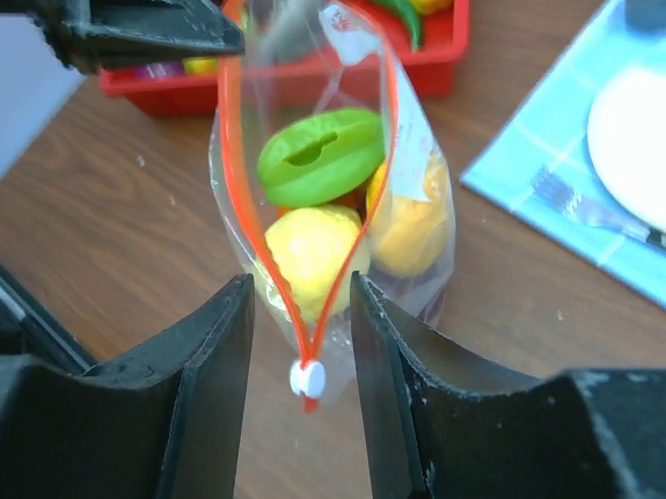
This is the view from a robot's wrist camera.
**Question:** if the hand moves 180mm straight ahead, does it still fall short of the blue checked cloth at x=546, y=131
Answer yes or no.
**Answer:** yes

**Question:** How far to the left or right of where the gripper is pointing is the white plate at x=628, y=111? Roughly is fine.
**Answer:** 300mm right

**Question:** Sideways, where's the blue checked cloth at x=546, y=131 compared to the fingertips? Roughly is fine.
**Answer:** 235mm right

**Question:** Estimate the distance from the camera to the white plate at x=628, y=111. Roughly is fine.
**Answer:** 416mm

